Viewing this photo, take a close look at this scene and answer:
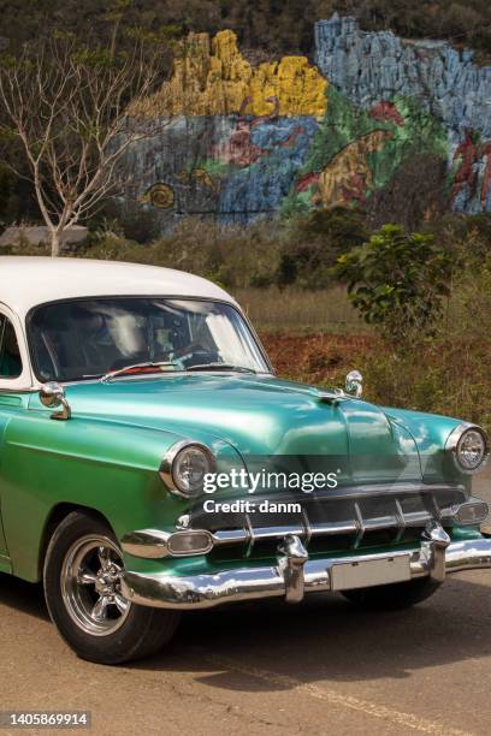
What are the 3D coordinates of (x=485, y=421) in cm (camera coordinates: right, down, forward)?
(231, 52, 1318)

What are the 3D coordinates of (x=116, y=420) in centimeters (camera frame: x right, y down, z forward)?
(-58, 23, 611)

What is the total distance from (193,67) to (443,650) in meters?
69.1

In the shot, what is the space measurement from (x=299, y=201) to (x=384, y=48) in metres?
10.1

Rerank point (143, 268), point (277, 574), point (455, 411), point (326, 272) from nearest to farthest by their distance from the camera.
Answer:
point (277, 574), point (143, 268), point (455, 411), point (326, 272)

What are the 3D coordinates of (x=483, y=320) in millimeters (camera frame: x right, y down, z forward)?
(2601, -520, 14984)

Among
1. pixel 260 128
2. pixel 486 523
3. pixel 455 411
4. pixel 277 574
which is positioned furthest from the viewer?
pixel 260 128

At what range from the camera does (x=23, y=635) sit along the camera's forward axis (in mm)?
6355

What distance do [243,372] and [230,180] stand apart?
221 feet

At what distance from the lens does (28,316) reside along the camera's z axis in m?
6.89

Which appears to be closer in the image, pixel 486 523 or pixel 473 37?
pixel 486 523

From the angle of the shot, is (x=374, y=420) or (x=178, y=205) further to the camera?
(x=178, y=205)

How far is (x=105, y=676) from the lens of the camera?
5645mm

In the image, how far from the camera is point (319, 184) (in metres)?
73.8

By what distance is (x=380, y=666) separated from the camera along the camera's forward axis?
5812 millimetres

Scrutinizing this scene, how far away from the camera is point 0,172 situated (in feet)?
154

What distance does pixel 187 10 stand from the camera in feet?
260

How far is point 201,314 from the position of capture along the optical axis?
745 cm

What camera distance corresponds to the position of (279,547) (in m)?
5.61

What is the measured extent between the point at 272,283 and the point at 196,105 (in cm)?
3184

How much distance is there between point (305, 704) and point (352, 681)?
1.24 ft

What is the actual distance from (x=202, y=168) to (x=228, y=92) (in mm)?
4347

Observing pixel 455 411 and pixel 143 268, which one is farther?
pixel 455 411
